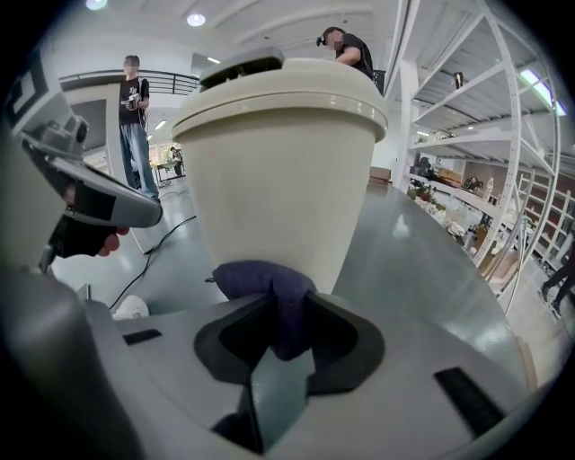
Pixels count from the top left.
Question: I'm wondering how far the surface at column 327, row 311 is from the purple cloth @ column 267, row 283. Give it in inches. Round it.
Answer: 2 inches

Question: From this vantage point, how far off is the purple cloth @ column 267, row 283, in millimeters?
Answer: 108 millimeters

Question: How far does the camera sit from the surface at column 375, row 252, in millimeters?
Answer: 529 millimeters

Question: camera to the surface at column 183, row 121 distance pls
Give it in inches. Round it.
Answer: 4 inches

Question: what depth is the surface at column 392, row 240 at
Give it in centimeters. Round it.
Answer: 60 centimeters

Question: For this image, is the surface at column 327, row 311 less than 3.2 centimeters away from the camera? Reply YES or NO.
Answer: NO

